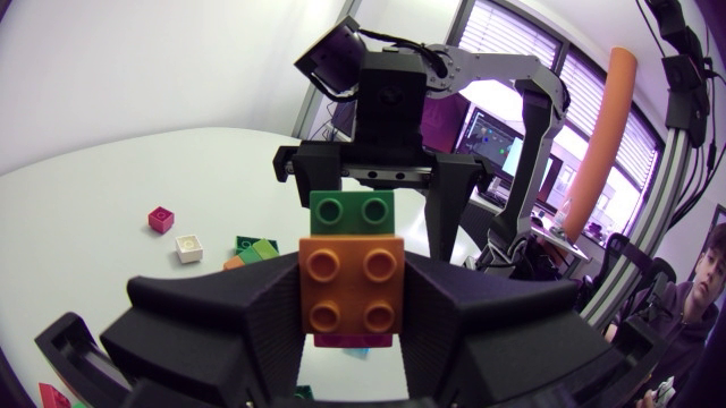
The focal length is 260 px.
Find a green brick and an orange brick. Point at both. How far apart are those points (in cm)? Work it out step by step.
Green brick: at (346, 211), depth ≈ 9.3 cm
Orange brick: at (352, 264), depth ≈ 8.2 cm
Offset across the image ≈ 1.7 cm
Depth offset = 9.3 - 8.2 = 1.1 cm
Distance = sqrt(offset across the image^2 + depth offset^2) = sqrt(1.7^2 + 1.1^2) = 2.0 cm
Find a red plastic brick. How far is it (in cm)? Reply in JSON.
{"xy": [160, 215], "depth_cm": 30.9}
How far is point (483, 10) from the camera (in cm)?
178.9
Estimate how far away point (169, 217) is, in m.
0.309
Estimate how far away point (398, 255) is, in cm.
8.3
